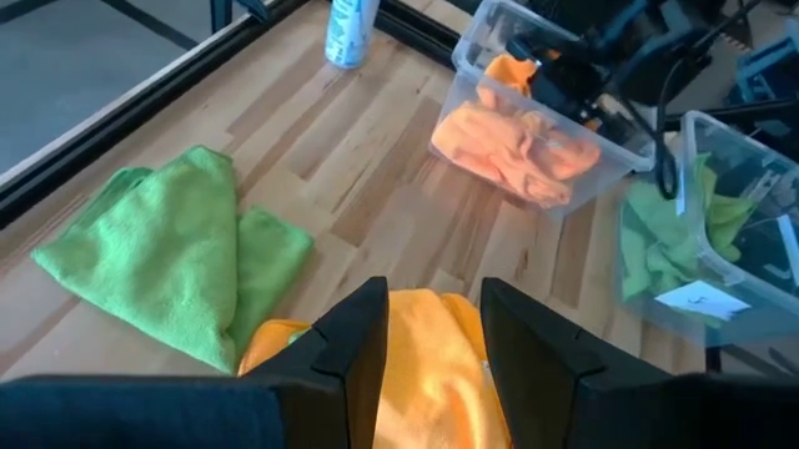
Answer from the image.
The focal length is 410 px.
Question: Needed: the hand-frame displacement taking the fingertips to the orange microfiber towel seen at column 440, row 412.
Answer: The move is 0.020 metres to the right, 0.193 metres down and 0.157 metres forward.

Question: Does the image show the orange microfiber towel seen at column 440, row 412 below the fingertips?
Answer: Yep.

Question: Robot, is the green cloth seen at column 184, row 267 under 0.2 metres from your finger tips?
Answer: Nope

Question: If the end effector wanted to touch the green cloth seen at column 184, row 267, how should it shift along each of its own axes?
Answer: Measured from the fingertips in gripper coordinates, the green cloth seen at column 184, row 267 lies 0.201 metres to the left, 0.096 metres down and 0.220 metres forward.

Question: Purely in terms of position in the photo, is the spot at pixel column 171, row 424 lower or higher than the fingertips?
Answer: In the photo, the spot at pixel column 171, row 424 appears lower than the fingertips.

